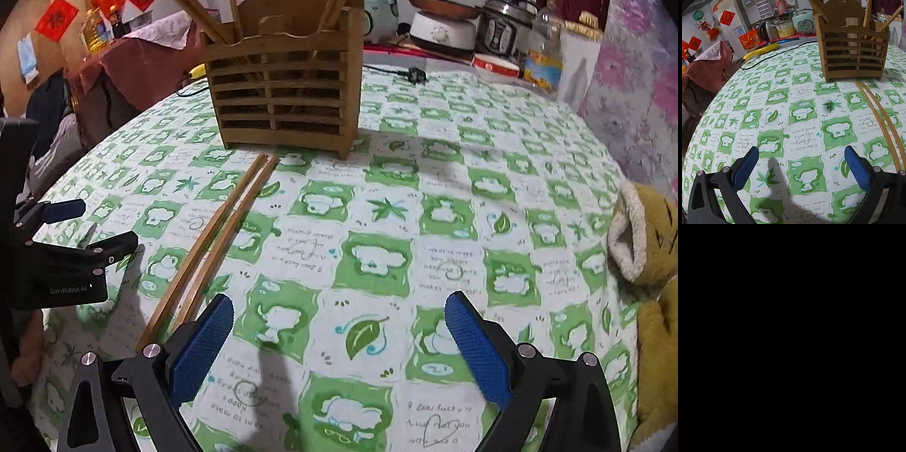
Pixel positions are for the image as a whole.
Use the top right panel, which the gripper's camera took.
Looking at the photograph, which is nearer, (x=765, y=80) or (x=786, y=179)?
(x=786, y=179)

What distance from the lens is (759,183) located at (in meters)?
0.103

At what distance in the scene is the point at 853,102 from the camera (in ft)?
0.504

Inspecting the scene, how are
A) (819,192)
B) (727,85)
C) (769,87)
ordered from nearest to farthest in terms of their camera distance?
(819,192) → (769,87) → (727,85)

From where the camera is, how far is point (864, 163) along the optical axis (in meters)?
0.067

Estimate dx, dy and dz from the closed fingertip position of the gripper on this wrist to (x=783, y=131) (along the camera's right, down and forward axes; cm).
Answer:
(-2.5, -1.3, 1.9)

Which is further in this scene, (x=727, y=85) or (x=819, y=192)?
(x=727, y=85)

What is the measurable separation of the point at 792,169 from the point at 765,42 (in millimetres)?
1022

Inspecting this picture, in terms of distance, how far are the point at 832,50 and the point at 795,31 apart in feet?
2.645

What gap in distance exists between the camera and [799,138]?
0.444 feet

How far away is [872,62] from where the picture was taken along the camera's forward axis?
15.4 centimetres

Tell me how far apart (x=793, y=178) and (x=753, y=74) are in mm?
321

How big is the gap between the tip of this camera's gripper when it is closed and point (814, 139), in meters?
0.017

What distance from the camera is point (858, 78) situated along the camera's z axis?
18.8 cm

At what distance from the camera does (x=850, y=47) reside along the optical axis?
0.466ft

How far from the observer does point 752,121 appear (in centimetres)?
17.6

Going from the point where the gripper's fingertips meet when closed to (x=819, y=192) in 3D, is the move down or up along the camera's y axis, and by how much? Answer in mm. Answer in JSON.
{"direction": "down", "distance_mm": 43}

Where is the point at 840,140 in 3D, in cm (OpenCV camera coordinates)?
(5.7, 3.5, 12.0)

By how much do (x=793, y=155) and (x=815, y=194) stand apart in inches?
2.11

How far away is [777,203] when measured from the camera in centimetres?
8.4

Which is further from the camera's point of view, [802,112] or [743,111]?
[743,111]

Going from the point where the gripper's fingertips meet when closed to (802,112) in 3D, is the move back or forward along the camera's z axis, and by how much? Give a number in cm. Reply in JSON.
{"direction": "forward", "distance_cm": 3.5}

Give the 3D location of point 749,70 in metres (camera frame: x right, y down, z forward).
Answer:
(-0.172, -0.157, 0.361)

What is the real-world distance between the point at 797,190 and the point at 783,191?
16mm

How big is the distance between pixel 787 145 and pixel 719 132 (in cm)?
15.5

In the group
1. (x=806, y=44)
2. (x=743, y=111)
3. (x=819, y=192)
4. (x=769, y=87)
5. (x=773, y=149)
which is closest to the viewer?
(x=819, y=192)

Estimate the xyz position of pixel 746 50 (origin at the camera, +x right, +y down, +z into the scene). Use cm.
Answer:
(-86.9, -110.9, 155.2)
